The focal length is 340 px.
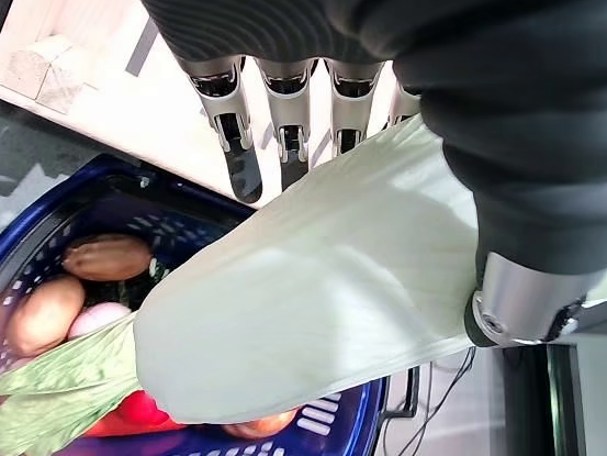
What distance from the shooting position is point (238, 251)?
13.1cm

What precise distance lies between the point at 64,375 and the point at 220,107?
0.951 feet

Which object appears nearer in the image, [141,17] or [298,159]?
[298,159]

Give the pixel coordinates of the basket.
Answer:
[65, 191]

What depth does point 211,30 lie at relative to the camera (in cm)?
8.3

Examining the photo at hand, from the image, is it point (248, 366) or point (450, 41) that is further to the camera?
point (248, 366)

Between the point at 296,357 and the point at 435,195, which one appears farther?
the point at 296,357

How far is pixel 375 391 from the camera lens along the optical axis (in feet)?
1.60

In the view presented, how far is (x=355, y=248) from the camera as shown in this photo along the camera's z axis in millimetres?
110

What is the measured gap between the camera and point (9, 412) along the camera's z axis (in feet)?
0.94

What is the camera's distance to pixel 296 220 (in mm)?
119

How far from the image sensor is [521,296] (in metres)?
0.07

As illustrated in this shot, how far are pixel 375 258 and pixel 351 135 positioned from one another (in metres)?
0.07

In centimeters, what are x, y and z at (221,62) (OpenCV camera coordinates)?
(-2.4, -4.9, 10.7)

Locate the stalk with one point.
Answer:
(327, 296)

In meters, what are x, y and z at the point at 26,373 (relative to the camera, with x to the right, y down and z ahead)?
(-0.230, 0.122, 0.298)

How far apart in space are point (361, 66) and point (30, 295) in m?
0.40

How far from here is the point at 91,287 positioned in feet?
1.38

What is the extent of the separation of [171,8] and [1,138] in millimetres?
690
